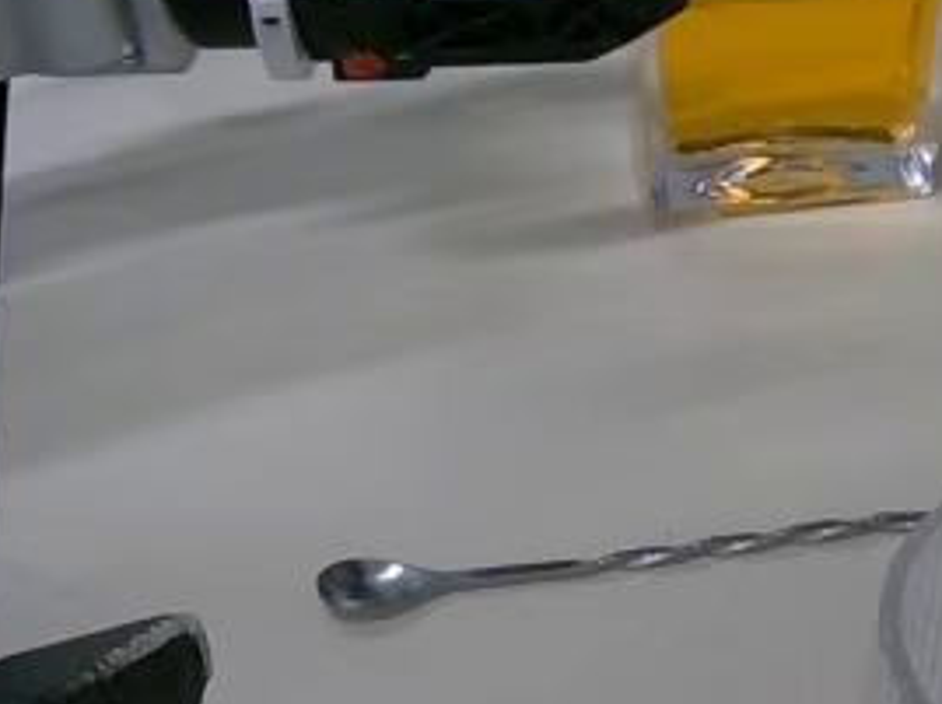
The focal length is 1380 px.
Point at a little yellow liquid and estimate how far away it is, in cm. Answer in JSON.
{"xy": [796, 57], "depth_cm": 39.0}
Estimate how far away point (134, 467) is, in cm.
36.7
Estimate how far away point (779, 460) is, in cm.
35.4
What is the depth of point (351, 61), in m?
0.379
